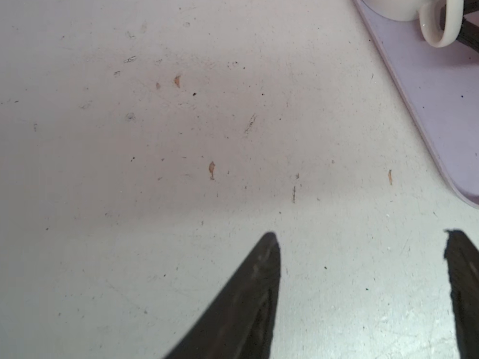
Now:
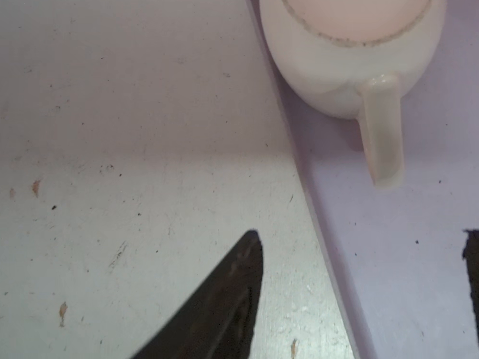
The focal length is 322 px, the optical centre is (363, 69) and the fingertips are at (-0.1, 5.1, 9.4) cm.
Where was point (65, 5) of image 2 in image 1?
out of view
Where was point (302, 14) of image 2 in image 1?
out of view
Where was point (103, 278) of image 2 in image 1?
[241, 142]
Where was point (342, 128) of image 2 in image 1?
[402, 26]
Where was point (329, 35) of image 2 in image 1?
out of view
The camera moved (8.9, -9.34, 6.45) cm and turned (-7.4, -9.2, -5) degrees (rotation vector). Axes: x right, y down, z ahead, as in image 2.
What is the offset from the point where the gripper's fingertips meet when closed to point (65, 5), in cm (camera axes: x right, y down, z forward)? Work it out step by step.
In image 1: out of view, so can't triangulate
Depth ≈ 19.5 cm
Right of the camera ≈ -18.1 cm
Down from the camera ≈ -3.6 cm
Offset = (right, down, depth) − fingertips = (-18.1, -3.6, 19.5) − (-0.1, 5.1, 9.4) = (-18.0, -8.7, 10.1) cm
Between the fingers? no
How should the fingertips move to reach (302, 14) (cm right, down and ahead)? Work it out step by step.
In image 1: out of view, so can't triangulate
Depth ≈ 9.3 cm
Right of the camera = (x − centre x) × depth / focal length = (302 − 363) × 9.3 / 322 = -1.8 cm
Down from the camera = (y − centre y) × depth / focal length = (14 − 69) × 9.3 / 322 = -1.6 cm
Offset = (right, down, depth) − fingertips = (-1.8, -1.6, 9.3) − (-0.1, 5.1, 9.4) = (-1.7, -6.7, -0.1) cm
Between the fingers? no
